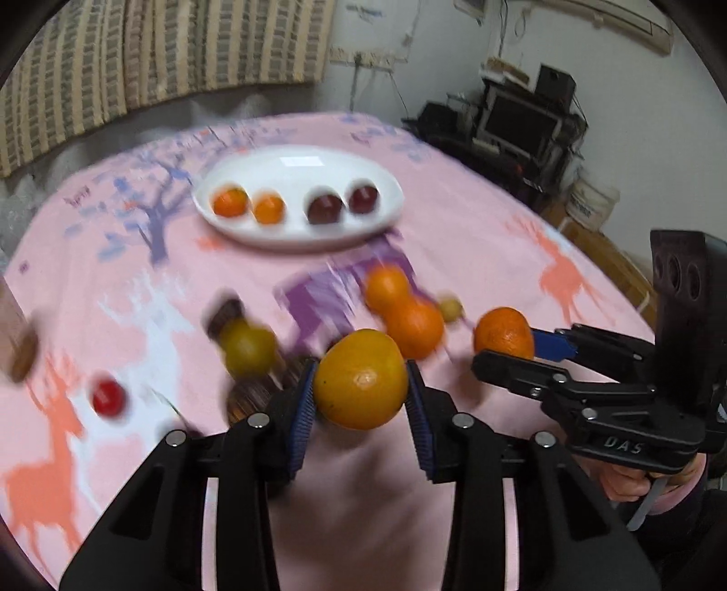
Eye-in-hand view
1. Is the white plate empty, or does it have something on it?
It has two orange fruits and two dark round fruits on it.
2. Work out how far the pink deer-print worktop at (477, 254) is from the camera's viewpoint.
about 30.8 cm
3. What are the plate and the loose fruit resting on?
A pink tablecloth with deer and trees
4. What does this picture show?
A black gripper holds a yellow-orange fruit above a table with scattered fruit and a white plate, while a second gripper on the right holds another orange fruit.
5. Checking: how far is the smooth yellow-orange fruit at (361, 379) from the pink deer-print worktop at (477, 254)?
about 26.9 cm
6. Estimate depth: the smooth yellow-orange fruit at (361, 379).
about 9.2 cm
